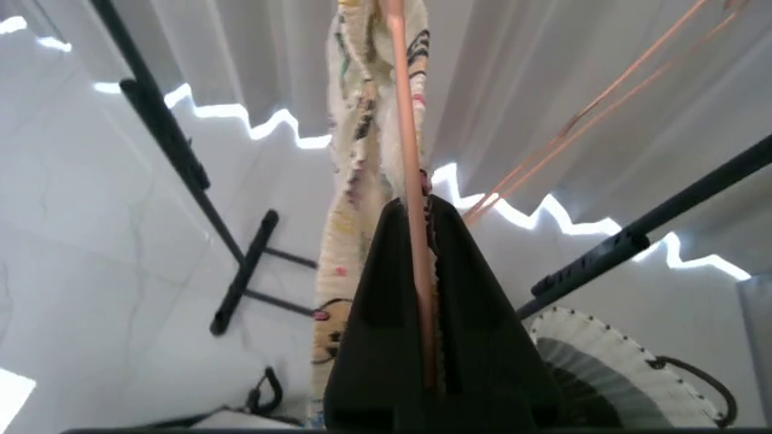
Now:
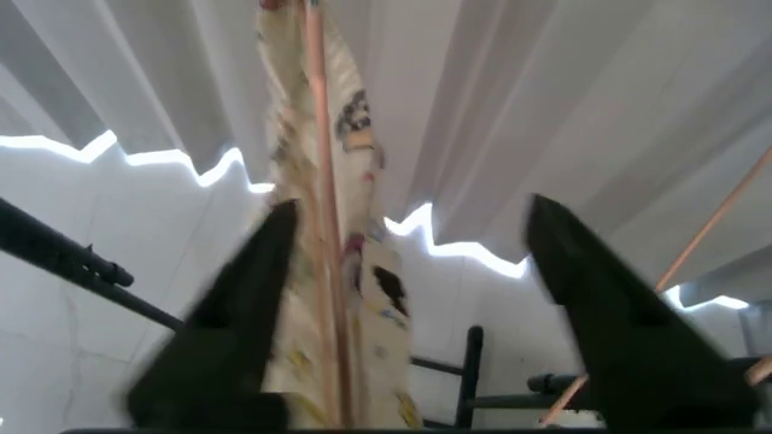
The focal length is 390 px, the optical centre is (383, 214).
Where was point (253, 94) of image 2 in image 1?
[310, 51]
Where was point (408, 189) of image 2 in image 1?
[432, 146]
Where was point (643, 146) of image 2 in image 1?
[644, 100]
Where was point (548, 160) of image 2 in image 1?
[561, 115]
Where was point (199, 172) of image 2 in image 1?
[252, 126]
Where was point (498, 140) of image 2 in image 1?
[518, 95]
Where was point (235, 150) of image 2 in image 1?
[284, 110]
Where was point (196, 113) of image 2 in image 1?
[257, 69]
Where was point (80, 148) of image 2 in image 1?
hidden
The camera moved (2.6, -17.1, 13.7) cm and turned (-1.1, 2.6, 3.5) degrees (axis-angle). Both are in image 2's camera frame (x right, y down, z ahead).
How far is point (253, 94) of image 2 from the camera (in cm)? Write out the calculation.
Match in image 1: (310, 51)
Lens distortion: small
With the camera's turn undone = (310, 51) rotated by (1.1, -2.6, -3.5) degrees = (281, 46)
Disparity in y = 46 - 94 = -48 px
Pixels from centre = 46 - 214 = -168 px
Depth = (focal length * move down - pixels from centre * move ahead) / disparity = (390 * (-17.1) - (-168) * 13.7) / (-48) = (-6669 - (-2301.6)) / (-48) = -4367.4 / (-48) = 91.0 cm
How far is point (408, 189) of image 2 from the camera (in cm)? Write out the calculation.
Match in image 1: (432, 146)
Lens distortion: small
With the camera's turn undone = (432, 146) rotated by (1.1, -2.6, -3.5) degrees = (410, 136)
Disparity in y = 136 - 189 = -53 px
Pixels from centre = 136 - 214 = -78 px
Depth = (focal length * move down - pixels from centre * move ahead) / disparity = (390 * (-17.1) - (-78) * 13.7) / (-53) = (-6669 - (-1068.6)) / (-53) = -5600.4 / (-53) = 105.7 cm
